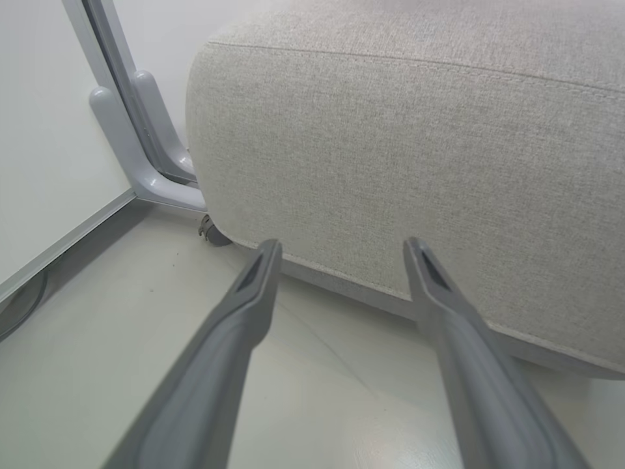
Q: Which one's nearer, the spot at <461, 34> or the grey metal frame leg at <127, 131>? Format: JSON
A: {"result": "spot at <461, 34>"}
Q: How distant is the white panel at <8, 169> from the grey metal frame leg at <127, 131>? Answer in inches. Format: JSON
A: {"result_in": 6.7}
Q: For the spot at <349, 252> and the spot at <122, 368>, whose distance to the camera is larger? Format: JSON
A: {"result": "spot at <122, 368>"}
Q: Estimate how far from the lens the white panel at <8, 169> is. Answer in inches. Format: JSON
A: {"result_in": 16.5}
